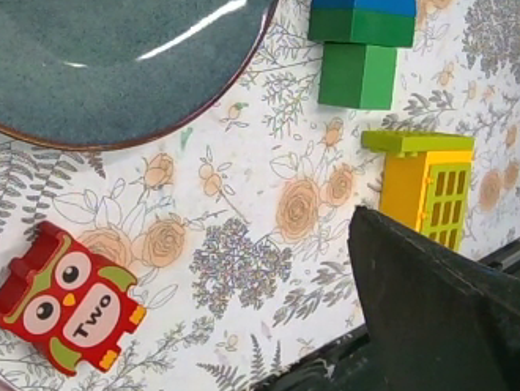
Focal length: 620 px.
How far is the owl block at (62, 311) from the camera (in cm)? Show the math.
Real size ≈ 4.8 cm
Endpoints: (36, 347), (102, 257)
Size in pixels = √((102 − 36)² + (347 − 257)²) = 112 px
Depth = focal length × real size / size in pixels = 620 × 4.8 / 112 = 26.6 cm
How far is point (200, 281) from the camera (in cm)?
35.0
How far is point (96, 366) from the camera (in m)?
0.29
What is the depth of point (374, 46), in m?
0.36
